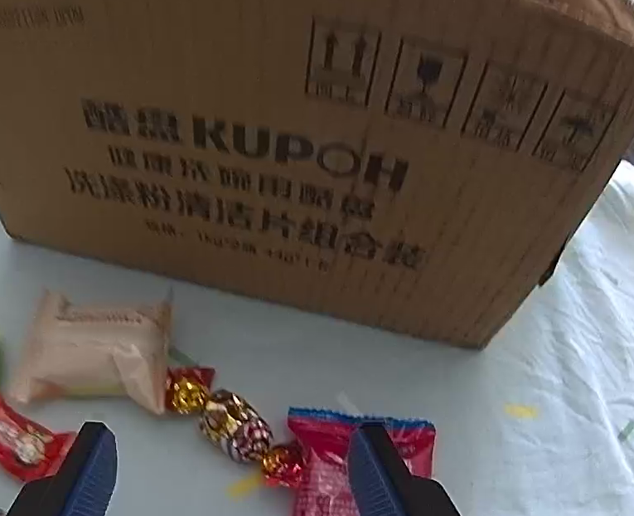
Operator: Where along the depth axis is the open cardboard box at pixel <275, 122>, counting from the camera in inches?
Robot: 5.5
Operator: Where along the depth axis is the white pouch at pixel <96, 357>, counting from the camera in inches?
Robot: 6.4
Operator: Where along the depth axis is the small red candy at pixel <14, 437>, counting from the camera in inches?
Robot: 5.8
Operator: Where along the depth axis is the gold foil sweet at pixel <229, 416>, counting from the camera in inches?
Robot: 6.4
Operator: Where along the depth axis is the spot at pixel <66, 238>, counting from the camera in inches?
Robot: 8.1
Operator: Where along the depth axis is the spot at pixel <576, 282>, counting from the camera in inches?
Robot: 9.9
Operator: When you look at this photo, can you tell me which of the two, the spot at pixel <450, 33> or the spot at pixel <17, 199>, is positioned farther away from the camera that took it?
Robot: spot at pixel <17, 199>
Operator: How far is the spot at pixel <456, 267> from me, looking through this camera in inches?
Robot: 6.8
